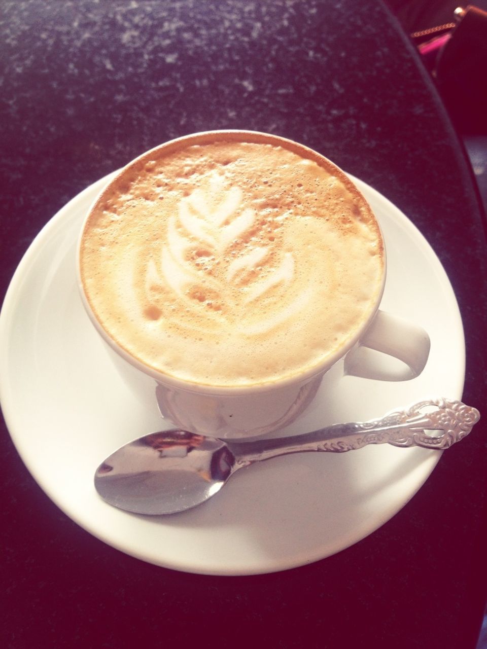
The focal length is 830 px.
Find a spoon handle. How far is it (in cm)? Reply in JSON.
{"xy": [384, 430], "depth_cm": 27.3}
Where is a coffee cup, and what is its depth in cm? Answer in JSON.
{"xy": [238, 281], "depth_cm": 26.5}
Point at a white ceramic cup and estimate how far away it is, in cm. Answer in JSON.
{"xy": [277, 393], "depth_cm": 24.7}
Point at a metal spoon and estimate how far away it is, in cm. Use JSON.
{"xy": [214, 461], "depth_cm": 27.6}
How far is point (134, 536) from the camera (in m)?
0.258
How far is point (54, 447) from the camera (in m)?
0.273
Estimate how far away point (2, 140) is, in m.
0.354
